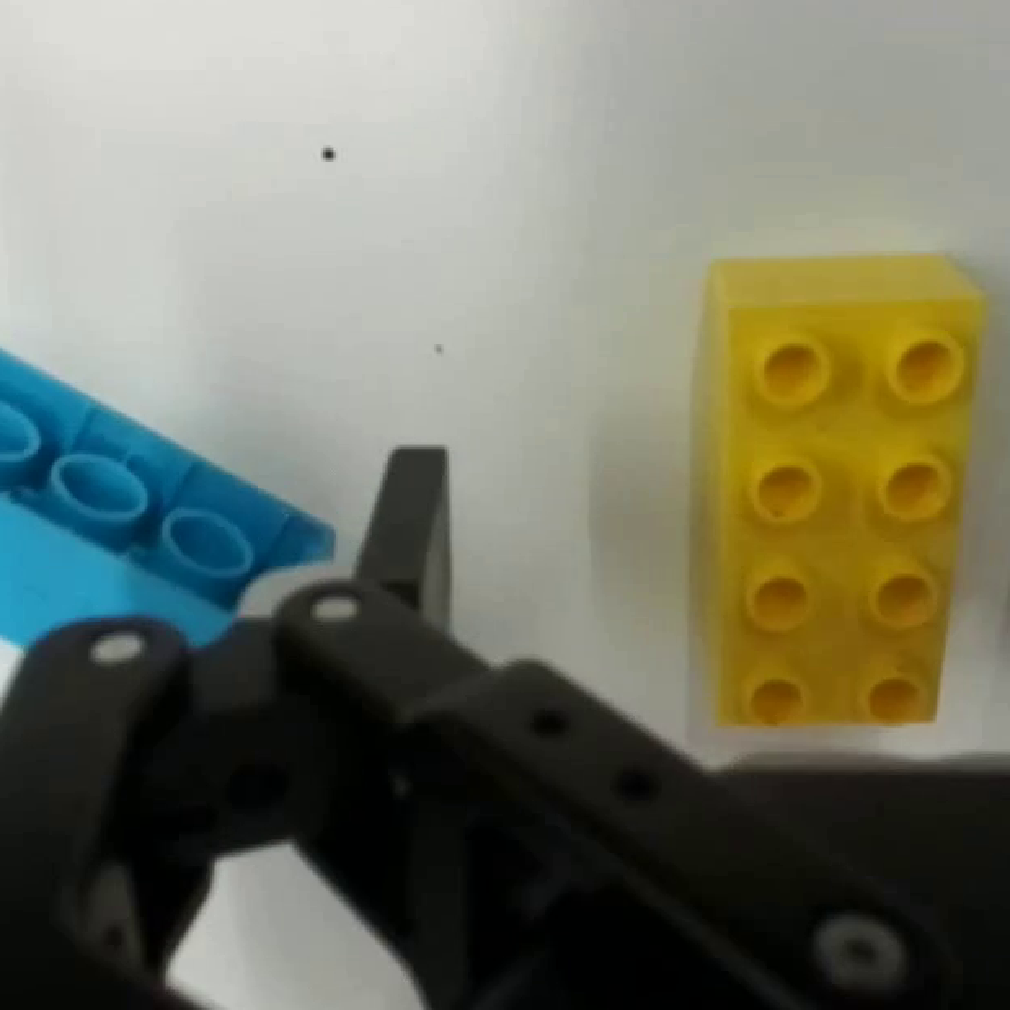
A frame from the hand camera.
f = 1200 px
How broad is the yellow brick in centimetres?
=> 3 cm.
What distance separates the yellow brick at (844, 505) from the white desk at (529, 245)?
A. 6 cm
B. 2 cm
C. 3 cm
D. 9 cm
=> A
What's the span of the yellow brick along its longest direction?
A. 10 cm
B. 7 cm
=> B
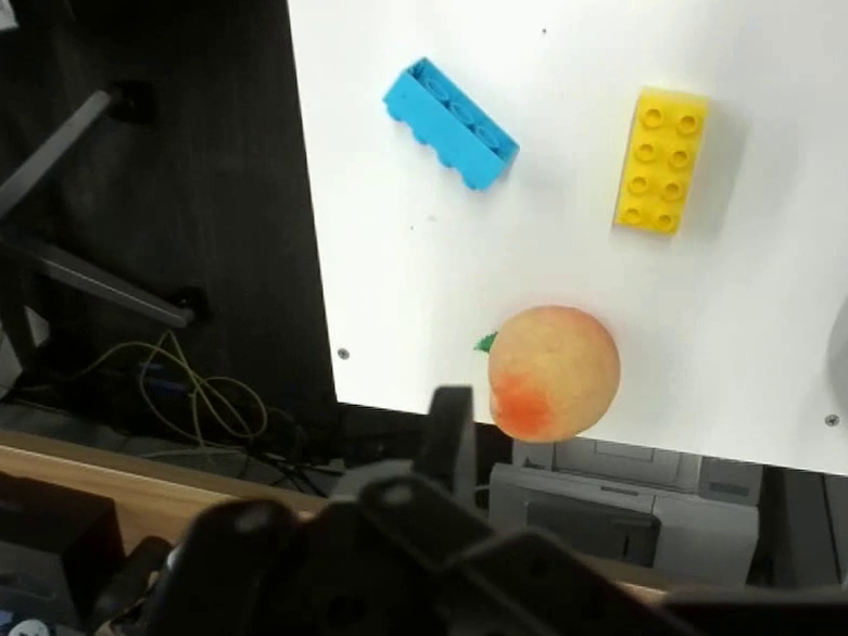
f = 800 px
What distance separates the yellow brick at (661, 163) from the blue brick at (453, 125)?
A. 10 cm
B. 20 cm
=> A
